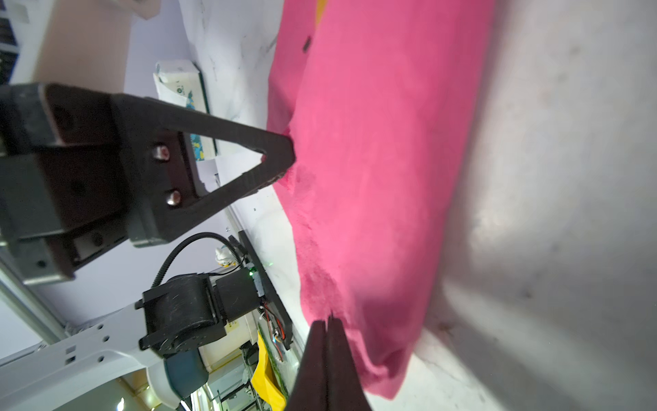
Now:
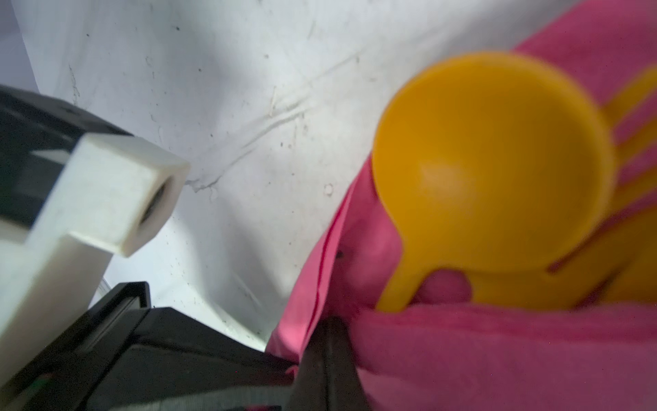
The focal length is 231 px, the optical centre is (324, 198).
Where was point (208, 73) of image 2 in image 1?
out of view
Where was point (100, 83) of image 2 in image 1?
out of view
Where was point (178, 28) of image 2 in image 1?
out of view
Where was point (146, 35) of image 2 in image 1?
out of view
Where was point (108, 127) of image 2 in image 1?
moved
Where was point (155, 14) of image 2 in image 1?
out of view
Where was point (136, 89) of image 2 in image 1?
out of view
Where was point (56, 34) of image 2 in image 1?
out of view
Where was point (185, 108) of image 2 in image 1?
out of view
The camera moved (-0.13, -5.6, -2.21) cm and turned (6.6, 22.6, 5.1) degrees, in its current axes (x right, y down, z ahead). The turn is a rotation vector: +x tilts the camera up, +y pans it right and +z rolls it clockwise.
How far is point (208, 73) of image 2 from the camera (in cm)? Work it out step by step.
In image 1: out of view, so can't triangulate
Estimated depth ≈ 10.2 cm
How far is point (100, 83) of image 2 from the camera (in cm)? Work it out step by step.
In image 1: out of view, so can't triangulate
Estimated depth ≈ 17.9 cm
